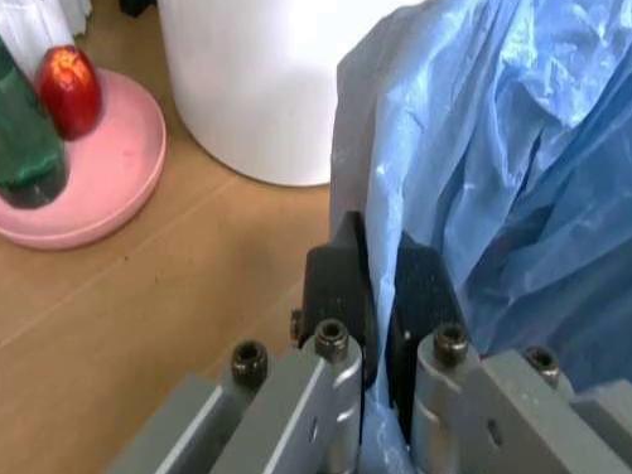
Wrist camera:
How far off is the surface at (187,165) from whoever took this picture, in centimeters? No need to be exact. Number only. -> 54
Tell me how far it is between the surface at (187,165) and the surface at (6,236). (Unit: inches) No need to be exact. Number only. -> 8
